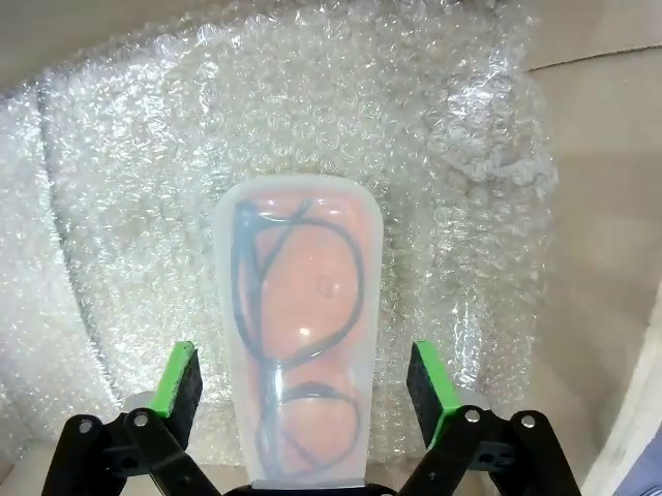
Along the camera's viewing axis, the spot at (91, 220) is 15.0cm out.
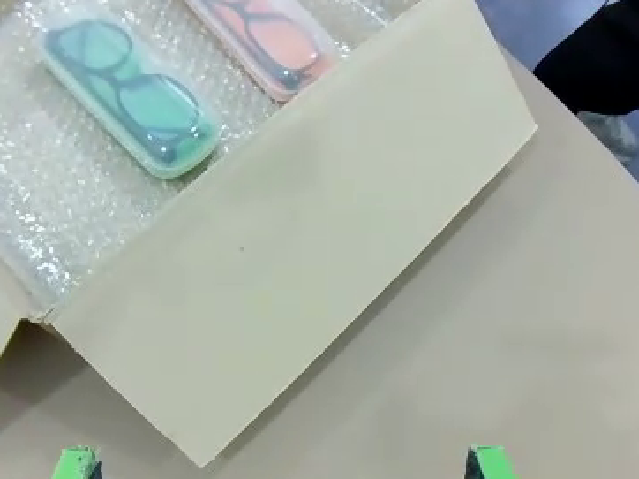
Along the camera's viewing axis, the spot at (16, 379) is 38.5cm out.
